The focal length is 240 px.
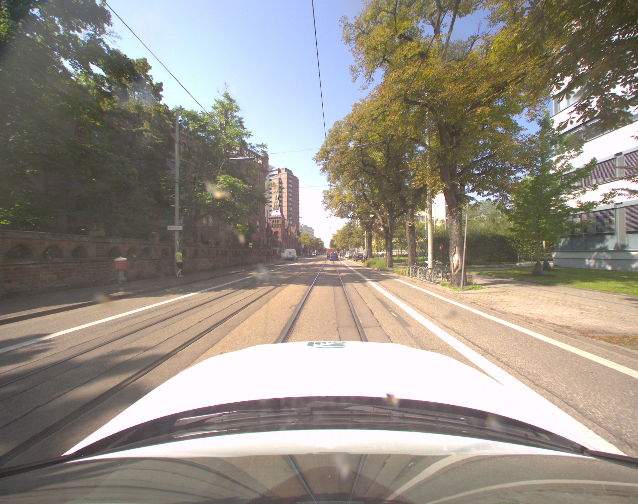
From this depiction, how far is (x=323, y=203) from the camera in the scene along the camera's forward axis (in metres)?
32.1

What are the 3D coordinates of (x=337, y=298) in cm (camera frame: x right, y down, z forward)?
(47, 156, 783)

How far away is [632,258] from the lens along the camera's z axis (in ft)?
45.6

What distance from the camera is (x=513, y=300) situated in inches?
294

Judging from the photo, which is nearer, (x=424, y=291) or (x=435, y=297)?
(x=435, y=297)

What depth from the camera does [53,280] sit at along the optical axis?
8999 millimetres

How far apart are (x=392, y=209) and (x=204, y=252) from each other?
17.0 meters

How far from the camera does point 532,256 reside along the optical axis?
23967mm

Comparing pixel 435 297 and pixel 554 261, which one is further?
pixel 554 261

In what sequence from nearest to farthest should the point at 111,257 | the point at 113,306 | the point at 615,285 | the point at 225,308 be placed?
the point at 225,308, the point at 113,306, the point at 615,285, the point at 111,257

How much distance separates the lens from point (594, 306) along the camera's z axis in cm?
630

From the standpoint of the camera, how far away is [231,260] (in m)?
25.1

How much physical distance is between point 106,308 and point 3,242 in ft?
13.9

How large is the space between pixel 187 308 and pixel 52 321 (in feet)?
9.45

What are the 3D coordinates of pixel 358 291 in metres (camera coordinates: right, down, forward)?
(1.39, 1.57, 9.39)

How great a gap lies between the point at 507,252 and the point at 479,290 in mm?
19050

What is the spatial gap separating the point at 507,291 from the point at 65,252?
56.3 feet

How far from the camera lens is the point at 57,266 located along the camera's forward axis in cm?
911

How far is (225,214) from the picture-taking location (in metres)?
23.8

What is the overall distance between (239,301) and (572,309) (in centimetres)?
911

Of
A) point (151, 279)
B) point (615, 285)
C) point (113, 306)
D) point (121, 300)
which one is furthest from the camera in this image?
point (151, 279)

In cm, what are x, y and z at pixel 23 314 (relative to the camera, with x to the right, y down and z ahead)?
(-771, 162, 613)
